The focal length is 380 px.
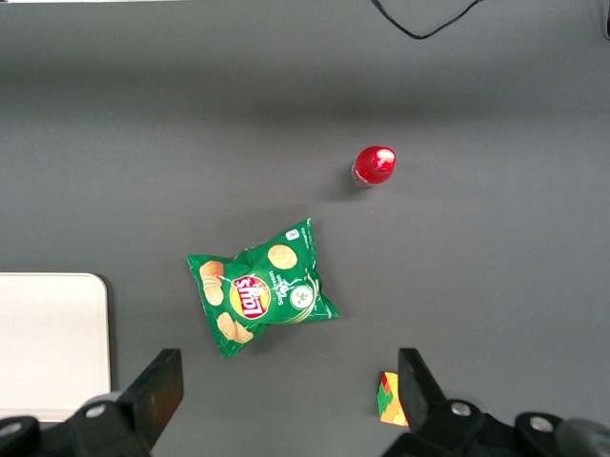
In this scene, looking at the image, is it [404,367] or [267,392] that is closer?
[404,367]

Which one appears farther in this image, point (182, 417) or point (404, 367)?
point (182, 417)

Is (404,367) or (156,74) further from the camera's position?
(156,74)

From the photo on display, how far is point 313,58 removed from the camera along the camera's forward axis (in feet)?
1.91

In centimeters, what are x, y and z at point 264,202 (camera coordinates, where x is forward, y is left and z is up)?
(59.7, 7.3, 3.7)

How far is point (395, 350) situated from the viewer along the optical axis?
2.017 ft

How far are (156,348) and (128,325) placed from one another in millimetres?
62

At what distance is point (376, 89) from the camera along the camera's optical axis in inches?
22.95

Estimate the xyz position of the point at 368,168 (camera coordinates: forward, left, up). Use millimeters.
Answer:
(476, -72, 73)

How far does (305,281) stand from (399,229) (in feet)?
0.57

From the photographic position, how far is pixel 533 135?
58.5 centimetres

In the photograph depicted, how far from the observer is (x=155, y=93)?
59.1cm

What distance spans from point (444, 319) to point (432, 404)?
1.752 ft

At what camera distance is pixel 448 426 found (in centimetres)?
9.7

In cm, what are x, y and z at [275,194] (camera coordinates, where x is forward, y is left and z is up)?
(59.6, 5.5, 4.9)

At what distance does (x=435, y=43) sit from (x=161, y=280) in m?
0.56

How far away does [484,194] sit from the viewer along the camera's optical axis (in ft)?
1.93

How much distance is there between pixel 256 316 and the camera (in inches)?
20.50

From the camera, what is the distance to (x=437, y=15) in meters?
0.57

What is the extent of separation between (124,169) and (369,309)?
0.45m

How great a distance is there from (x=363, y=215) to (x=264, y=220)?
0.511ft
